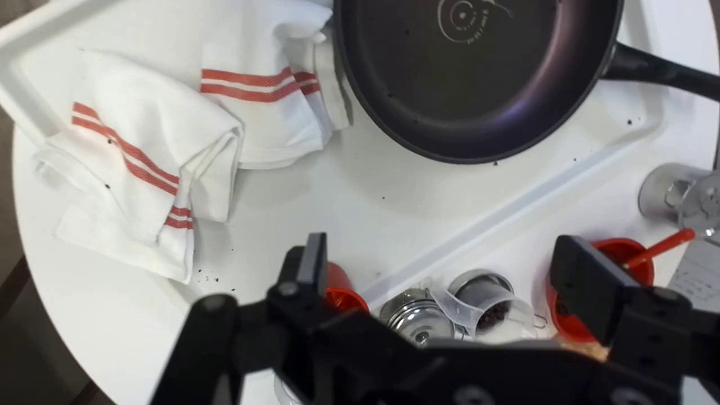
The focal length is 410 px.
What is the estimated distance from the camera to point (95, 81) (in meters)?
0.380

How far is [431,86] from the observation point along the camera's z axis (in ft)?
1.550

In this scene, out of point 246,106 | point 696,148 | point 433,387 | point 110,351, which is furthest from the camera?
point 696,148

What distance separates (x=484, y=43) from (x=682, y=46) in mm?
286

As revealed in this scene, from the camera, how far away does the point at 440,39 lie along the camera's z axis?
0.458m

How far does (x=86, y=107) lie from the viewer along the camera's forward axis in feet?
1.298

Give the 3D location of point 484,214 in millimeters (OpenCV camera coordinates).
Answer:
(164, 15, 547)

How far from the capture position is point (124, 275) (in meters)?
0.463

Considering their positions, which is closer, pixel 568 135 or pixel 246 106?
pixel 246 106

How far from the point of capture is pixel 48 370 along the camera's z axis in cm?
117.0

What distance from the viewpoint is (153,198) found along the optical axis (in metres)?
0.390

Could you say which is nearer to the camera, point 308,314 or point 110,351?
point 308,314

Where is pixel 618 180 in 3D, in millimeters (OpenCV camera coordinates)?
(363, -33, 581)

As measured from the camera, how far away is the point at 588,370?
0.089 m

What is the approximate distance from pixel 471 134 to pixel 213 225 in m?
0.318

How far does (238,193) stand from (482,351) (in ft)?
1.338

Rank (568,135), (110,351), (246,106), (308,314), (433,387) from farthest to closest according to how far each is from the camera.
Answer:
(568,135) > (110,351) > (246,106) > (308,314) > (433,387)

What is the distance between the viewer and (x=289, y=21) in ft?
1.183

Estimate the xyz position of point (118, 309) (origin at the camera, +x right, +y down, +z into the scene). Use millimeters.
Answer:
(-277, 121, 473)

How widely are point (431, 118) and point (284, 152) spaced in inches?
7.07

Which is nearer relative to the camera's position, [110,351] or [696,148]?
[110,351]

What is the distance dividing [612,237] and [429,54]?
15.66 inches

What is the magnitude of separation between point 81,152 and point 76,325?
21.0 cm
